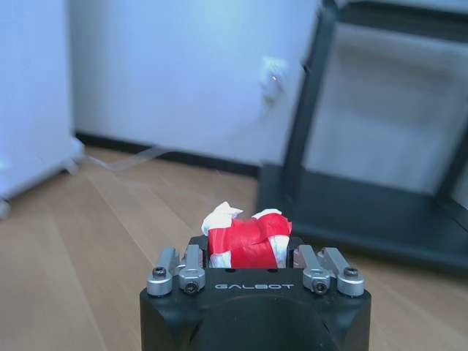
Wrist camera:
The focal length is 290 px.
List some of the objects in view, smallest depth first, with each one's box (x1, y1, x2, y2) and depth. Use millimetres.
white cabinet: [0, 0, 82, 200], 707 mm
black metal shelf: [257, 0, 468, 273], 768 mm
white wall outlet: [260, 56, 287, 102], 957 mm
white power cord: [82, 146, 173, 172], 1114 mm

